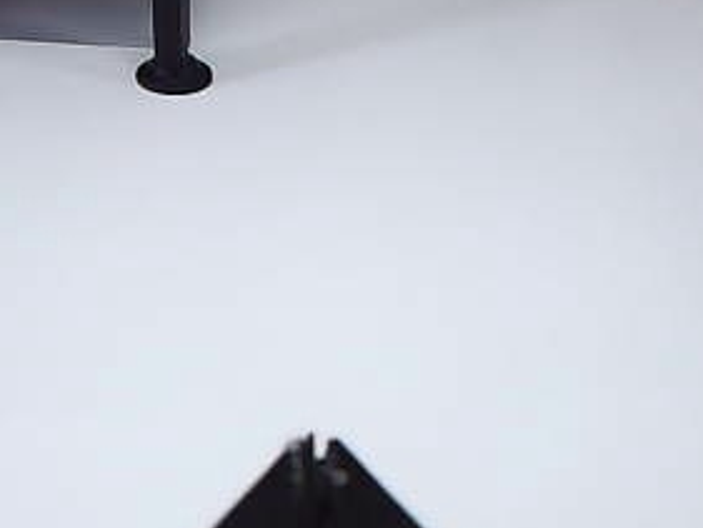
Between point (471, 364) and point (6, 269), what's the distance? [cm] 13.7
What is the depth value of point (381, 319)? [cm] 32.2
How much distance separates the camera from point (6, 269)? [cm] 32.8
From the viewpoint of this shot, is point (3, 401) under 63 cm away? yes
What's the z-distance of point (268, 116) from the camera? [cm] 41.2
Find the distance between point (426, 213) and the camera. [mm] 368
